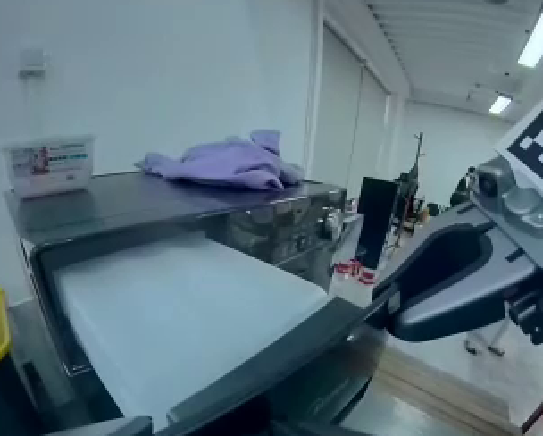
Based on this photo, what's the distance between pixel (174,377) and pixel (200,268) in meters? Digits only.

0.091

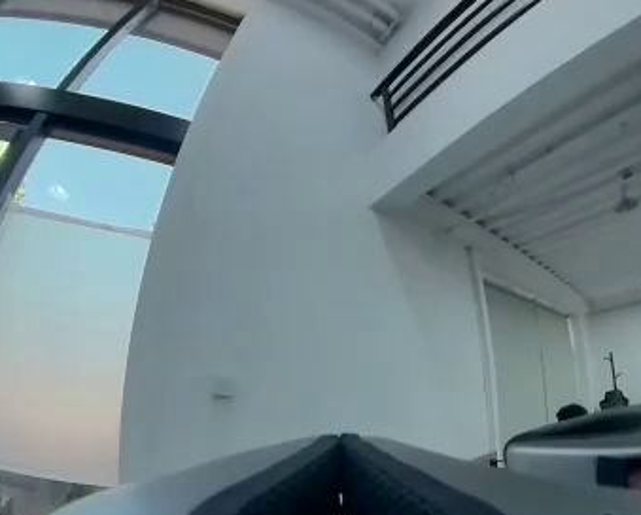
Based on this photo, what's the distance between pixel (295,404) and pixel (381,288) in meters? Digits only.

0.827

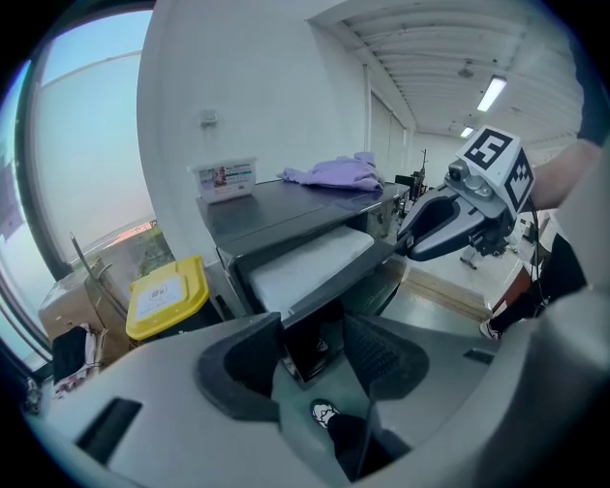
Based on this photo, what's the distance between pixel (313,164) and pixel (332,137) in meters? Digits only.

0.404

